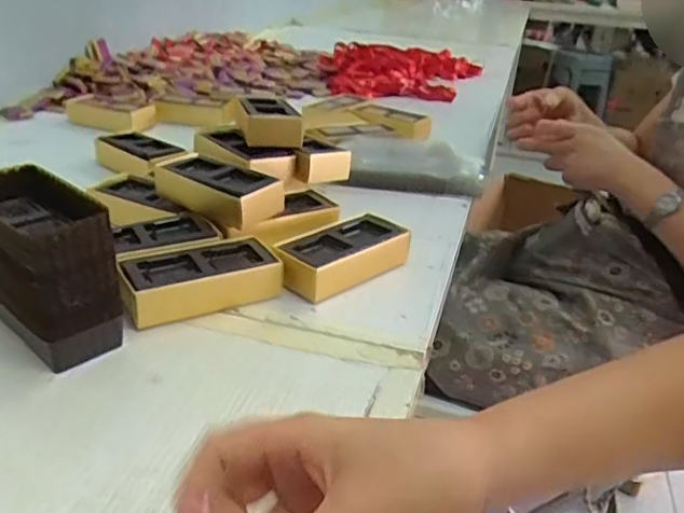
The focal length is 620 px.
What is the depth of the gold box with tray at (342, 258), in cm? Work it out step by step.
Opposite edges: (283, 278), (410, 232)
True size ≈ 11.6 cm
Size in pixels = √((410 − 283)² + (278 − 232)²) = 135 px
Distance = focal length × true size / size in pixels = 620 × 11.6 / 135 = 53.3 cm
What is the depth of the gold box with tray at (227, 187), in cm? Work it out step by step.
Opposite edges: (154, 171), (283, 209)
True size ≈ 12.3 cm
Size in pixels = √((283 − 154)² + (209 − 171)²) = 134 px
Distance = focal length × true size / size in pixels = 620 × 12.3 / 134 = 56.9 cm
